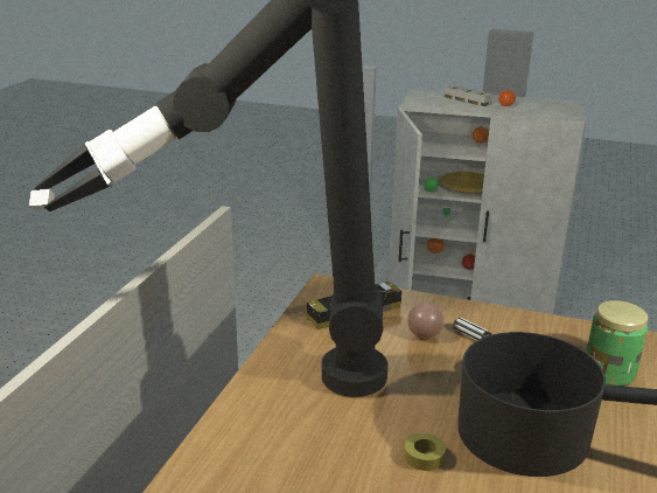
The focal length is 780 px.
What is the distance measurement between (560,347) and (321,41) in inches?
22.83

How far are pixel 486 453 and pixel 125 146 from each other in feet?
2.250

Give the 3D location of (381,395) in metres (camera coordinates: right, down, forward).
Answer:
(0.084, 0.238, 1.251)

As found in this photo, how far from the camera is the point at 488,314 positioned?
1486 millimetres

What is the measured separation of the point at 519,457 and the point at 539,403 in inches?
6.93

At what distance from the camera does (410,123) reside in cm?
282.2

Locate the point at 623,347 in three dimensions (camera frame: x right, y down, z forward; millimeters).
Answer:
(469, 160, 1244)

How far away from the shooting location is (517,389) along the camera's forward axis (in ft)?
4.109

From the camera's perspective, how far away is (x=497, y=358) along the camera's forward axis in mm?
1224

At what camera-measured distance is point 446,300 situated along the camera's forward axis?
5.028 feet

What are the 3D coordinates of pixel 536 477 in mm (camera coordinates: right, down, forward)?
(289, 321, 1085)

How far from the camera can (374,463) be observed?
1106 mm

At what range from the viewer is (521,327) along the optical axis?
144.5 centimetres

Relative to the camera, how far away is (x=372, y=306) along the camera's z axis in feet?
3.928

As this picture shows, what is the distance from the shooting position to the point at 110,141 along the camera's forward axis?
3.840ft
